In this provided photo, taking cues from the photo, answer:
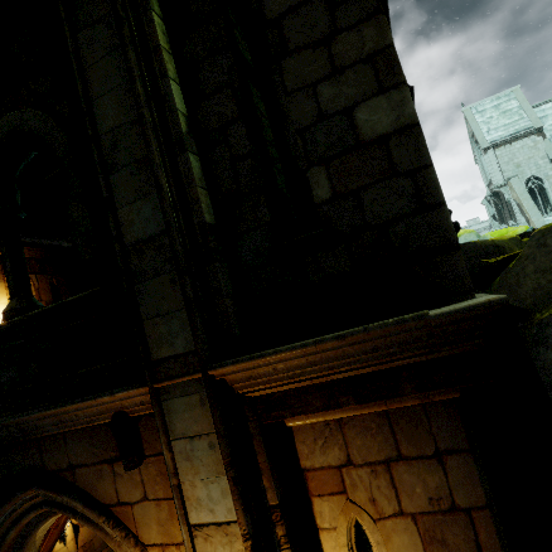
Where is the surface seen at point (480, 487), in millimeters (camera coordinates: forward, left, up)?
(2769, -1409, -1460)

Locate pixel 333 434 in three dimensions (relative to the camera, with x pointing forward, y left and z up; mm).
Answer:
(3123, -444, -1240)

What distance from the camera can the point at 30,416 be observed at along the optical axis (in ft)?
11.8

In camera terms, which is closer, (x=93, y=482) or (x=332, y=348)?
(x=332, y=348)

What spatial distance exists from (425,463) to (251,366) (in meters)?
1.44

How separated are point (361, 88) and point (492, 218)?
179ft

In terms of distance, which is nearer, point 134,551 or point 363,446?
point 363,446

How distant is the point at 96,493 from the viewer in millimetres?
3571

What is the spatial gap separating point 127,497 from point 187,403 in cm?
120

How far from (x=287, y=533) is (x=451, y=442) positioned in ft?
4.57

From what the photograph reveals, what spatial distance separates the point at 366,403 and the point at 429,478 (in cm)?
71

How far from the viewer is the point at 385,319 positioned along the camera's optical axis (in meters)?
2.97

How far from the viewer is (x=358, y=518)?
9.93ft

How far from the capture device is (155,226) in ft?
10.6

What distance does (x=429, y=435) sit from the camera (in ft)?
9.50

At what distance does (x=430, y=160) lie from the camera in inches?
115

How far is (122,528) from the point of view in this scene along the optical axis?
3408 millimetres

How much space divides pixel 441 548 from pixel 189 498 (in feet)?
6.14

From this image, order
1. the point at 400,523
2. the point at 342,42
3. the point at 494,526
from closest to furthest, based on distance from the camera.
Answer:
1. the point at 494,526
2. the point at 400,523
3. the point at 342,42

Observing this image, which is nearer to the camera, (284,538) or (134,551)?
(284,538)

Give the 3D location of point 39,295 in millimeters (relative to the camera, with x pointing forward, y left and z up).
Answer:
(13326, 7954, -672)

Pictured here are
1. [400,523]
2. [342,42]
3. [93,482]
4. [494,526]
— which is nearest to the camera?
[494,526]

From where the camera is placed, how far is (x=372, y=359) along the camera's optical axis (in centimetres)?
277
